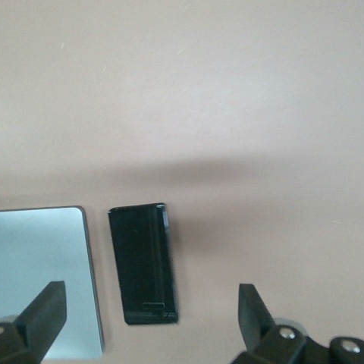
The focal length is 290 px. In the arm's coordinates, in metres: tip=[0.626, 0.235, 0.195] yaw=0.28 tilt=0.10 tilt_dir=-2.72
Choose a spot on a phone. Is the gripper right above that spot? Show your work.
Phone: at (144, 261)
Where the gripper would land: (181, 211)
Error right in the image ~ -0.045 m
Error up in the image ~ -0.064 m
Image right, in the arm's axes = (cos(yaw), sin(yaw)) = (cos(0.28), sin(0.28)) = (0.961, 0.276)
Image up, in the arm's axes = (-sin(yaw), cos(yaw)) = (-0.276, 0.961)
Move = error right * image right + error up * image up = -0.045 * (0.961, 0.276) + (-0.064) * (-0.276, 0.961) = (-0.026, -0.074) m
Target = tip + move = (0.626, 0.235) + (-0.026, -0.074) = (0.600, 0.161) m
Distance to move = sqrt((-0.026)**2 + (-0.074)**2) = 0.078 m
Lined up (within 0.02 m)? 0.078 >= 0.02, so no
